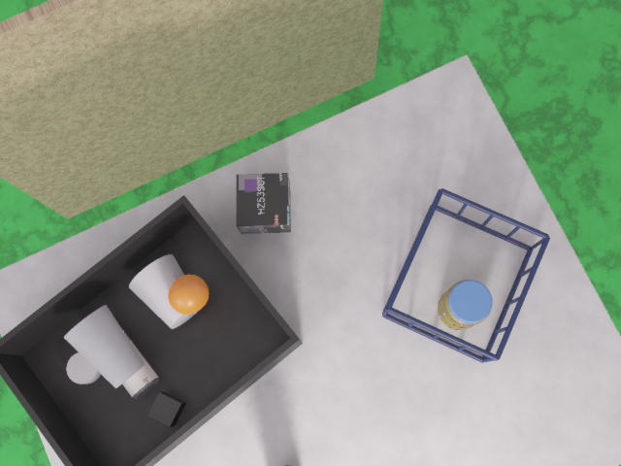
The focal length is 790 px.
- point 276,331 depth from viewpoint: 4.4 ft
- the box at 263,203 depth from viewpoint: 4.4 ft
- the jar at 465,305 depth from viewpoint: 4.0 ft
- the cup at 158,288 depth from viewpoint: 4.2 ft
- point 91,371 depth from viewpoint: 4.3 ft
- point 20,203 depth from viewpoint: 7.5 ft
